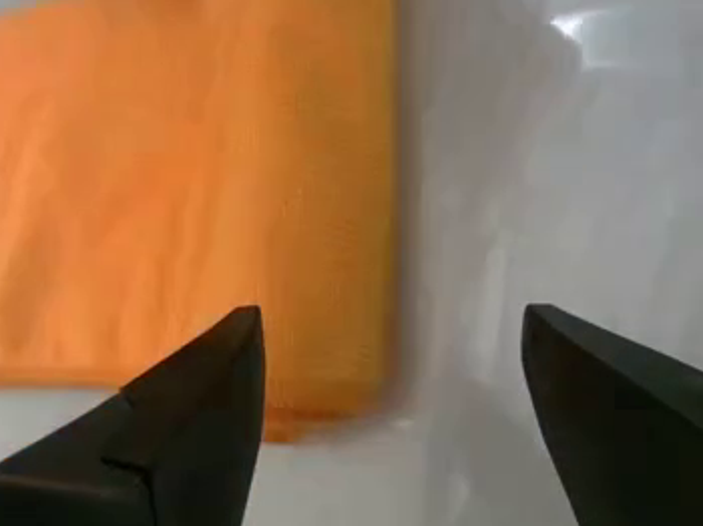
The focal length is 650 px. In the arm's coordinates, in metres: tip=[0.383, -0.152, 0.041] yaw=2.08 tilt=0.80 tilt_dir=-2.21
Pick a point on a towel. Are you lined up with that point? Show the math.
Towel: pixel (107, 195)
Where the gripper would land if lowered vertically: (460, 384)
Gap right in the image ≈ -0.110 m
Gap up in the image ≈ 0.066 m
Image right, in the arm's axes = (cos(yaw), sin(yaw)) = (cos(2.08), sin(2.08)) = (-0.487, 0.873)
Image up, in the arm's axes = (-sin(yaw), cos(yaw)) = (-0.873, -0.487)
Move = gap right × image right + gap up × image up = -0.110 × (-0.487, 0.873) + 0.066 × (-0.873, -0.487) = (-0.004, -0.128) m
Target = tip + move = (0.383, -0.152) + (-0.004, -0.128) = (0.379, -0.280) m
Length of the move = √((-0.004)² + (-0.128)²) = 0.128 m
Lined up (within 0.02 m)? 0.128 ≥ 0.02, so no
